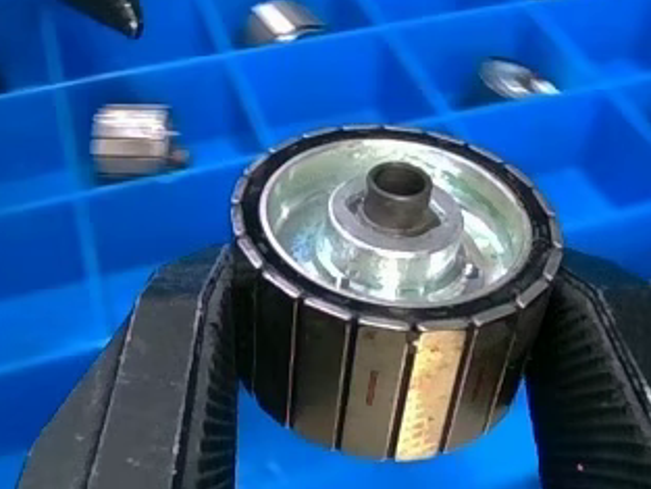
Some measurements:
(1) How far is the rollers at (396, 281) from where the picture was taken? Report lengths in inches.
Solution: 3 in, roughly.
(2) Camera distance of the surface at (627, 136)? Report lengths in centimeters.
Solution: 26 cm or so.
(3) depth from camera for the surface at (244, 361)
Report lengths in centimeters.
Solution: 9 cm, roughly.
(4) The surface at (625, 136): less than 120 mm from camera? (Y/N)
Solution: N
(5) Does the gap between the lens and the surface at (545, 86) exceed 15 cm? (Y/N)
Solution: Y
